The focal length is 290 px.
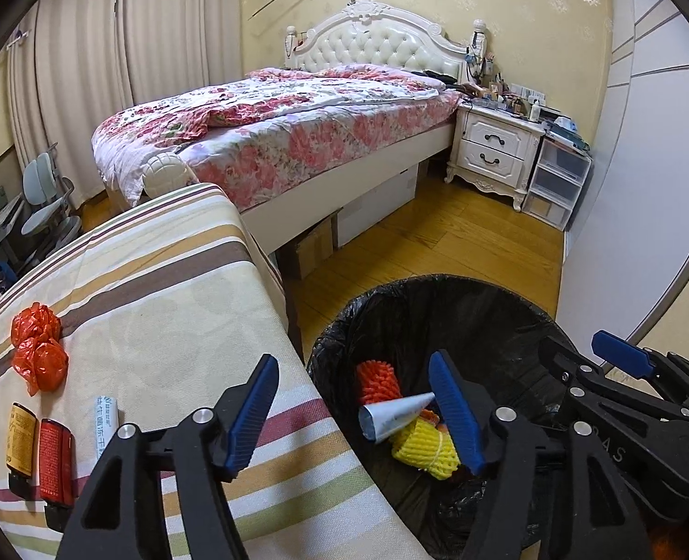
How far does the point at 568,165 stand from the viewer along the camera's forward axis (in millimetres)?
1172

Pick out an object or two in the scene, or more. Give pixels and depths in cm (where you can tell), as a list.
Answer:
- small sachet (104, 421)
- floral quilt (280, 124): 64.3 cm
- black bag (443, 296): 29.7 cm
- silver-blue milk powder packet (396, 416): 24.0 cm
- yellow foam net (424, 449)
- white nightstand (494, 152): 140.1 cm

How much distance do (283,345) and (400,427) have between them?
162 mm

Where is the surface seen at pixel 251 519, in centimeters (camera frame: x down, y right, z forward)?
(10.6, -4.3, 8.8)

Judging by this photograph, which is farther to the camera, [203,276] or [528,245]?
[528,245]

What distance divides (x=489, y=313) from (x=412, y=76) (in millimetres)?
1590

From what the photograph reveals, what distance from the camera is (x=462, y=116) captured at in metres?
1.388

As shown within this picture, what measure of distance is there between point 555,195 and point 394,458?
1784 mm

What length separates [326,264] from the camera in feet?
3.811

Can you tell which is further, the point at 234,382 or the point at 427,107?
the point at 427,107

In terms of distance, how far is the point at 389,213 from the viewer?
141.3 cm

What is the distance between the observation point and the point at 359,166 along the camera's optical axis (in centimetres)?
98.0

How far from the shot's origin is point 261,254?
410mm

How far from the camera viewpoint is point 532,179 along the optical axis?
1363 mm

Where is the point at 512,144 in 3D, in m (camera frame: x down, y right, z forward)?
(-0.793, 0.959, 1.298)

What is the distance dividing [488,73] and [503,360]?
2.051 meters

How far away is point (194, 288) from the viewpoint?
7.45 inches

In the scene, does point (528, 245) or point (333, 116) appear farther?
point (528, 245)
